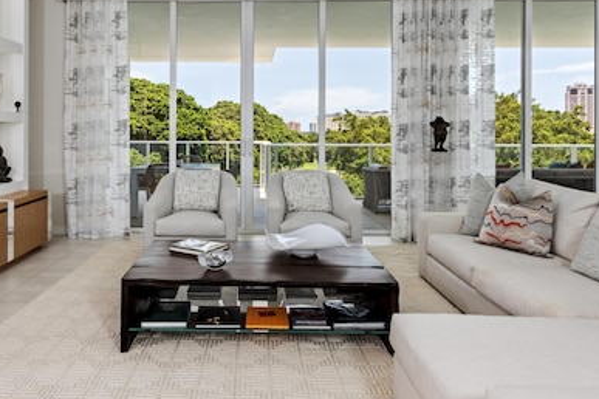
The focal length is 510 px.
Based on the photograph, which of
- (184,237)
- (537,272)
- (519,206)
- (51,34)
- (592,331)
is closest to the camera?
(592,331)

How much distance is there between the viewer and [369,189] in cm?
596

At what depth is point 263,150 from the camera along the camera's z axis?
18.7 ft

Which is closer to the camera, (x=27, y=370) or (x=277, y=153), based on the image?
(x=27, y=370)

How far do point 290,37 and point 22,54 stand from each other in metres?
2.80

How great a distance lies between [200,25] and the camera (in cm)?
552

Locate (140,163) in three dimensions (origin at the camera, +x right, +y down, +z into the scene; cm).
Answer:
(-181, -41, 563)

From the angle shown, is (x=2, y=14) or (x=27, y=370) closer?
(x=27, y=370)

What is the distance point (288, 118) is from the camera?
5.68m

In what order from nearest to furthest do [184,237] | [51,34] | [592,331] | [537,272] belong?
1. [592,331]
2. [537,272]
3. [184,237]
4. [51,34]

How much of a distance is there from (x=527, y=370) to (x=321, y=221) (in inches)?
108

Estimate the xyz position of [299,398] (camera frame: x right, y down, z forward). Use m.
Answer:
(-0.01, 0.84, 2.30)

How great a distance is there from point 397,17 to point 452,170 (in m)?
1.77

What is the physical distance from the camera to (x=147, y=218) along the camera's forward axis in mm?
4276

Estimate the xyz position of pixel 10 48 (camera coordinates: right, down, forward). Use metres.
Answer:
(-2.75, -1.43, 4.50)

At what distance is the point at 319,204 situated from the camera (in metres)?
4.73

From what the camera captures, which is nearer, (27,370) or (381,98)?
(27,370)

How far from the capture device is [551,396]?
4.52ft

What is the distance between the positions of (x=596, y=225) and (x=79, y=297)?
10.5ft

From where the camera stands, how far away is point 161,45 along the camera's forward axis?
18.0ft

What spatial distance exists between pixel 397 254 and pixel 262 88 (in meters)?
2.26

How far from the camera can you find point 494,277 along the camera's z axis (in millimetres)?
2893

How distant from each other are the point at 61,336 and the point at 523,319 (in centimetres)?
231
